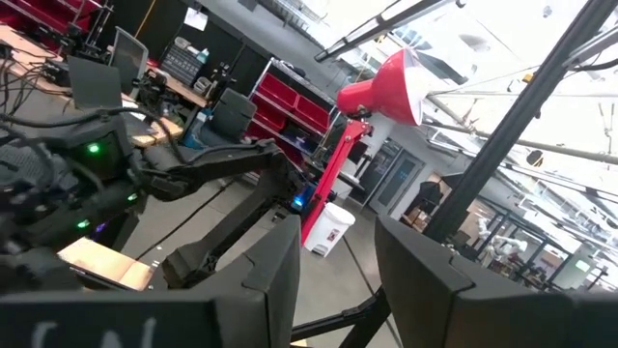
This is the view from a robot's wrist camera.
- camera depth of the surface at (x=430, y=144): 5.41 m.
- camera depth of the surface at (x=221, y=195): 3.94 m.
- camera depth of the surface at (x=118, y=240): 1.23 m.
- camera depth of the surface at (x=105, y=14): 4.10 m.
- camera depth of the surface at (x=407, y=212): 5.53 m.
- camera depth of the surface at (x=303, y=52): 5.12 m.
